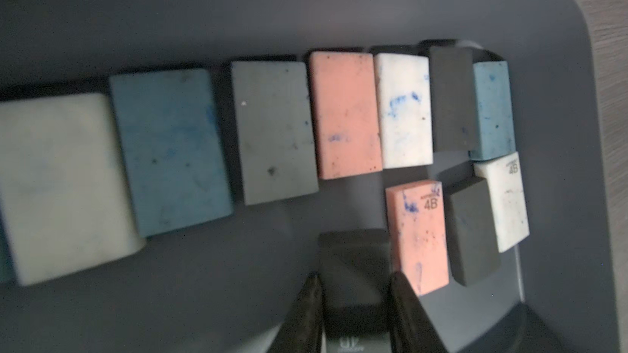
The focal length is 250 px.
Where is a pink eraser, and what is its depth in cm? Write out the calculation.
Location: (416, 237)
Opposite edges: (413, 182), (423, 295)
Size in the image = sqrt((423 - 413)^2 + (295 - 182)^2) = 113 px
Actual size ≈ 4.6 cm
Depth = focal length * actual size / size in the image = 250 * 4.6 / 113 = 10.2 cm
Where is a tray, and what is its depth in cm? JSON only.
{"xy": [571, 123], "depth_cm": 11.7}
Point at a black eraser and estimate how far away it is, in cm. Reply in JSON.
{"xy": [353, 260], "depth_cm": 8.2}
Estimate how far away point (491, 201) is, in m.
0.126
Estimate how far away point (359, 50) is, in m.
0.103
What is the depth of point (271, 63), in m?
0.085
